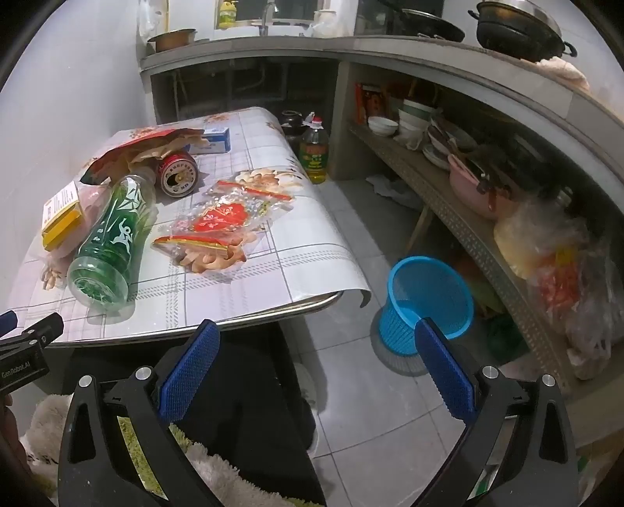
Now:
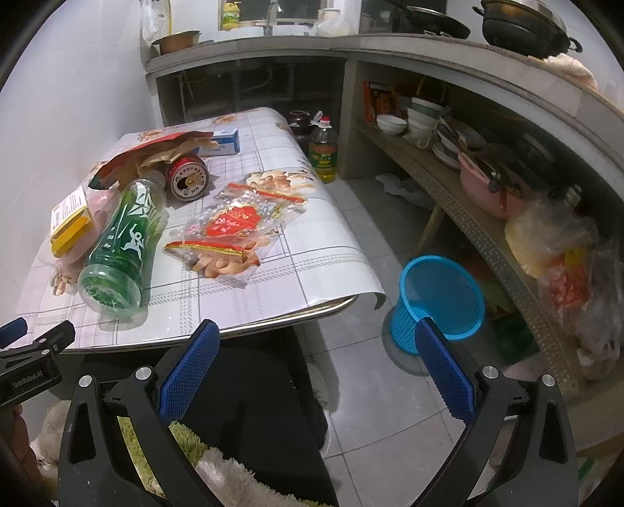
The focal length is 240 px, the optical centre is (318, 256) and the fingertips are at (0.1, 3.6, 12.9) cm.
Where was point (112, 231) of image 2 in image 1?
[102, 224]
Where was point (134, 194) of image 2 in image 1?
[124, 189]
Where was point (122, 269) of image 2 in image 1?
[111, 262]
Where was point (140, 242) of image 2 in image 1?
[129, 236]
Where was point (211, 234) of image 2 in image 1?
[199, 230]
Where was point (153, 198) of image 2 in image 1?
[143, 193]
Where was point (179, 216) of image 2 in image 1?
[168, 212]
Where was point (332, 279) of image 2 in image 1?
[317, 275]
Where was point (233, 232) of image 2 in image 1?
[220, 228]
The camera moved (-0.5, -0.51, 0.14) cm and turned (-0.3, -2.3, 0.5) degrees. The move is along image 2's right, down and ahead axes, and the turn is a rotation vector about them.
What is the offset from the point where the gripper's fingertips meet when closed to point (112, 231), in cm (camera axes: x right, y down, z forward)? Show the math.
In image 1: (102, 224)
Lens distortion: too large to triangulate
Estimated depth ≈ 17.3 cm
Right of the camera ≈ -20.5 cm
Down from the camera ≈ -2.6 cm
Offset = (right, down, depth) − fingertips = (-20.5, -2.6, 17.3) − (0.1, 3.6, 12.9) = (-20.6, -6.2, 4.4) cm
If I closed now, would that point be between the fingertips? no
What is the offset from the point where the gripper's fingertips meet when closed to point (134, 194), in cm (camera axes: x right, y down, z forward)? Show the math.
In image 1: (124, 189)
Lens distortion: too large to triangulate
Estimated depth ≈ 21.5 cm
Right of the camera ≈ -21.7 cm
Down from the camera ≈ -7.4 cm
Offset = (right, down, depth) − fingertips = (-21.7, -7.4, 21.5) − (0.1, 3.6, 12.9) = (-21.8, -11.0, 8.6) cm
If I closed now, would that point be between the fingertips? no
